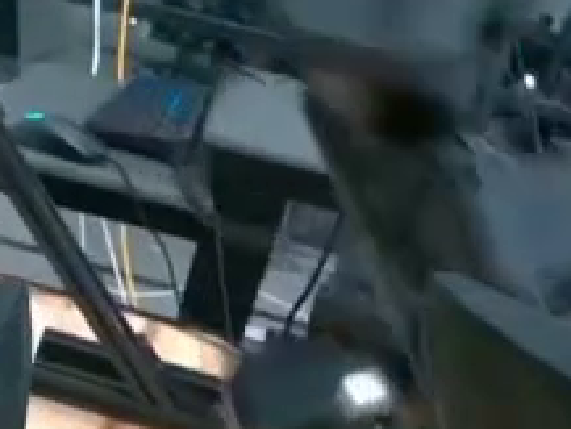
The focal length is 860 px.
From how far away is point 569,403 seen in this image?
8.0 centimetres

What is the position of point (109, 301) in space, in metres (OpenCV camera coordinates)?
(-0.131, 0.064, 0.620)

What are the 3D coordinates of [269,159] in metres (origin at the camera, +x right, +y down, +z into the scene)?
(-0.021, -0.064, 0.977)

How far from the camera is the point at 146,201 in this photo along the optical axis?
3.213 feet

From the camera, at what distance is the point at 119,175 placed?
99.1 centimetres

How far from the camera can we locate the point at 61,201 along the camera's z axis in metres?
0.97

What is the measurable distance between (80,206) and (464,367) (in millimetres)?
915

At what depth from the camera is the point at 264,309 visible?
999mm

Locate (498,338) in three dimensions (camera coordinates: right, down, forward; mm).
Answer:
(21, 12, 91)

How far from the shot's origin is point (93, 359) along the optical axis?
0.66 m

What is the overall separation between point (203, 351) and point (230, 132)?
33.6 centimetres

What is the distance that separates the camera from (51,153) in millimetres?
969

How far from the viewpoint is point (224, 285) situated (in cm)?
102.0

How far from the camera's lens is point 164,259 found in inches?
40.76
